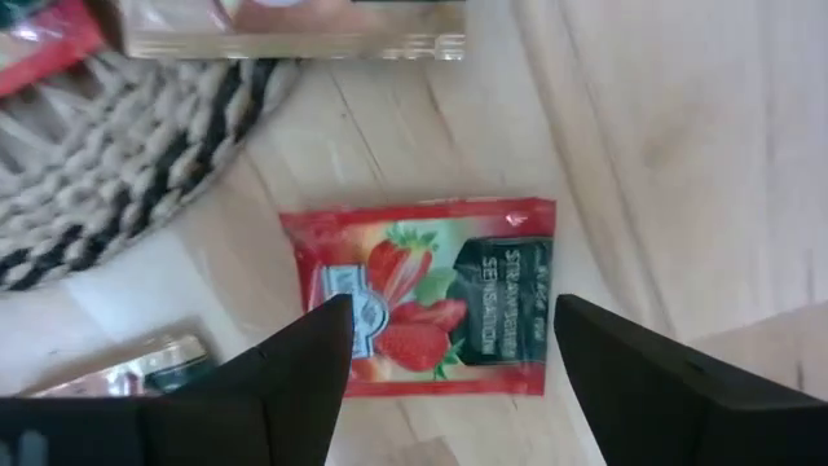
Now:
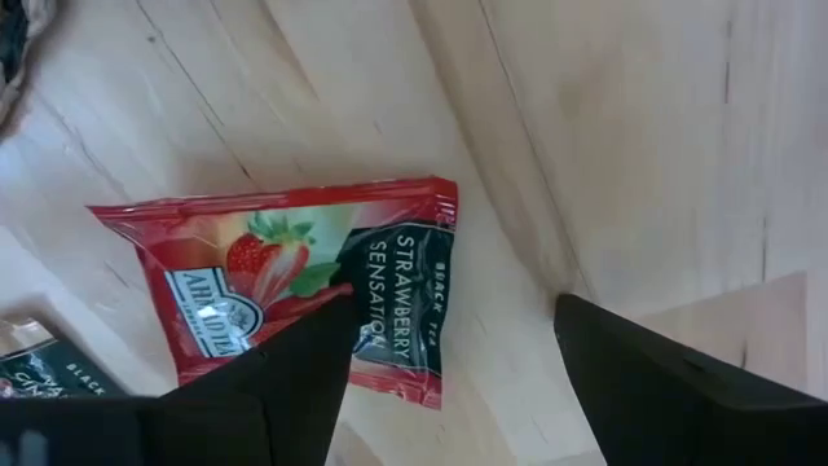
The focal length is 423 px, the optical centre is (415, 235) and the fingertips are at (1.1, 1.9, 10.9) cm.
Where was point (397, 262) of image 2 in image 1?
[507, 270]
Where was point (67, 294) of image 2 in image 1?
[222, 314]
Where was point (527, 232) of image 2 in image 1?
[615, 266]
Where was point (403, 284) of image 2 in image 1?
[510, 289]
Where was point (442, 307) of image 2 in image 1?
[544, 305]
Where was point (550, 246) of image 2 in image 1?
[635, 280]
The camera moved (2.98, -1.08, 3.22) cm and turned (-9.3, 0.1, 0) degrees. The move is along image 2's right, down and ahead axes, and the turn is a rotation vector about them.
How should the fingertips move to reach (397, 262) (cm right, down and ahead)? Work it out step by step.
Same point in image 1: (507, 270)
Lens distortion: small
Corrected for the turn = (507, 270) rotated by (9.3, -0.1, 0) degrees = (506, 201)
Parallax in x = 506 - 397 = 109 px
Pixels from centre = 506 - 415 = 91 px
Depth = (focal length * move right - pixels from centre * move ahead) / parallax = (423 * 2.98 - 91 * 3.22) / 109 = (1260.54 - 293.02) / 109 = 967.52 / 109 = 8.9 cm
Right of the camera = (x - centre x) * depth / focal length = (397 - 415) * 8.9 / 423 = -0.4 cm
Down from the camera = (y - centre y) * depth / focal length = (262 - 235) * 8.9 / 423 = 0.6 cm
Offset = (right, down, depth) - fingertips = (-0.4, 0.6, 8.9) - (1.1, 1.9, 10.9) = (-1.5, -1.3, -2.0) cm
Would closing now pinch that exact spot? no
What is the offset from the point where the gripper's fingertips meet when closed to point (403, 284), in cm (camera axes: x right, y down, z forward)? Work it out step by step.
Same point in image 1: (510, 289)
Lens distortion: small
Corrected for the turn = (510, 289) rotated by (9.3, -0.1, 0) degrees = (509, 220)
Parallax in x = 509 - 403 = 106 px
Pixels from centre = 509 - 415 = 94 px
Depth = (focal length * move right - pixels from centre * move ahead) / parallax = (423 * 2.98 - 94 * 3.22) / 106 = (1260.54 - 302.68) / 106 = 957.86 / 106 = 9.0 cm
Right of the camera = (x - centre x) * depth / focal length = (403 - 415) * 9.0 / 423 = -0.3 cm
Down from the camera = (y - centre y) * depth / focal length = (284 - 235) * 9.0 / 423 = 1.0 cm
Offset = (right, down, depth) - fingertips = (-0.3, 1.0, 9.0) - (1.1, 1.9, 10.9) = (-1.4, -0.9, -1.9) cm
Would closing now pinch that exact spot? maybe
